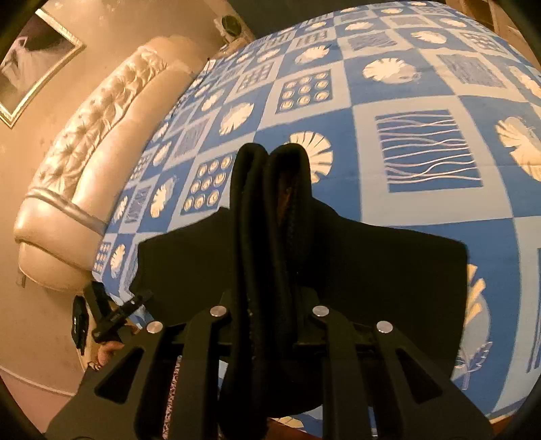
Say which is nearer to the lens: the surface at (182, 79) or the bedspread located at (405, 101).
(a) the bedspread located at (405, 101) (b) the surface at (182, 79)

(a)

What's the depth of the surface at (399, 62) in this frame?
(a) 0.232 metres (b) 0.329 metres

(b)

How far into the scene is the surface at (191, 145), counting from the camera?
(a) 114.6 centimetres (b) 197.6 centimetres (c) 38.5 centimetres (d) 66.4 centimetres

(d)

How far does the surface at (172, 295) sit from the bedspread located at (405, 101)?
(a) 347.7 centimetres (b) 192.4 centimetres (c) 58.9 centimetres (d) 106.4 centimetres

(c)

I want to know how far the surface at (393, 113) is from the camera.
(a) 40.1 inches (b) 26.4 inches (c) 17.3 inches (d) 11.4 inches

(d)

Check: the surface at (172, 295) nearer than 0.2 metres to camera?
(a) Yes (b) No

(b)

